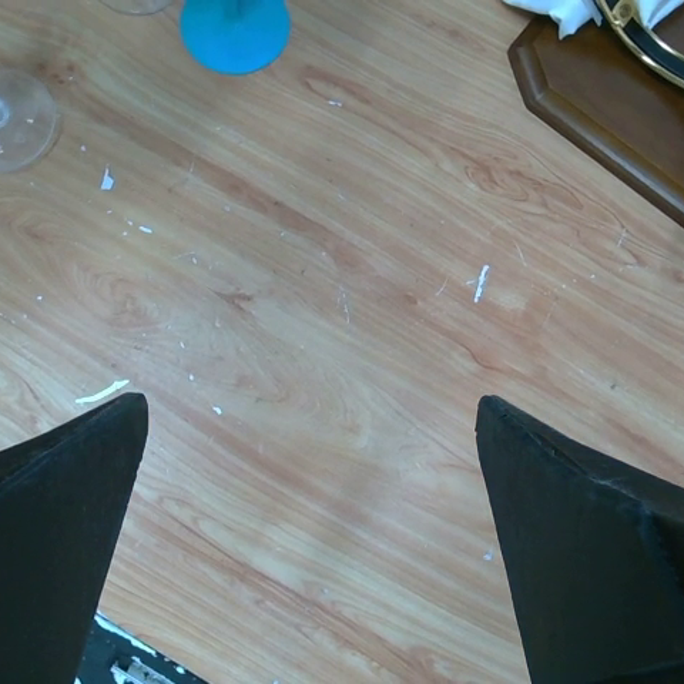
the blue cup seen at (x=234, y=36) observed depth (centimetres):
37.4
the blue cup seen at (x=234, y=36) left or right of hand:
left
